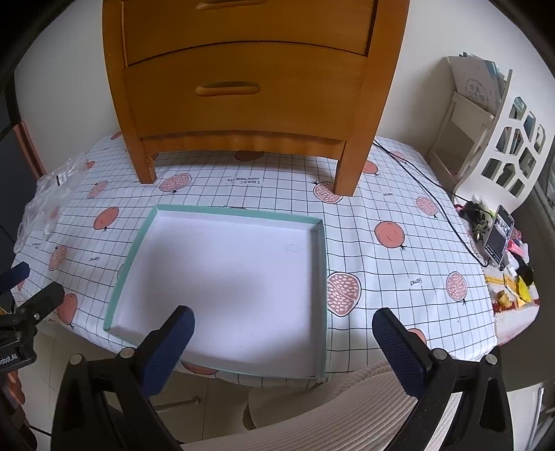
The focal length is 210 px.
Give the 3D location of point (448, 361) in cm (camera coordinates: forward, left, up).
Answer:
(5.0, -6.7, -5.1)

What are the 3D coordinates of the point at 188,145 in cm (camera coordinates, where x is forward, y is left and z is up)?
(35.2, 16.3, 15.0)

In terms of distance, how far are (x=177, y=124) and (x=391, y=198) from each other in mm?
464

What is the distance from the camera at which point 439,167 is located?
1.964 ft

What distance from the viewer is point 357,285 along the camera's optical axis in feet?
0.977

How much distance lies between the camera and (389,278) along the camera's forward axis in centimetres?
31.1

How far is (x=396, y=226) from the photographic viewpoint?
1.271 ft

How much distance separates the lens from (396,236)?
1.220 feet

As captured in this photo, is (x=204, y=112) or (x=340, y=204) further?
(x=340, y=204)

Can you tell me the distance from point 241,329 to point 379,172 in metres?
0.489

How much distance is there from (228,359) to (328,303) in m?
0.151

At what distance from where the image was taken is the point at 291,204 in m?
0.397

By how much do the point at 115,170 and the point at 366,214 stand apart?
2.097 ft

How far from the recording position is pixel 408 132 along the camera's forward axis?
0.687 meters

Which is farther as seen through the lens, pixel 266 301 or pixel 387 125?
pixel 387 125

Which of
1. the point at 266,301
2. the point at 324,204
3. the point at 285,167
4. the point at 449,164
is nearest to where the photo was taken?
the point at 266,301

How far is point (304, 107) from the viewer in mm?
288
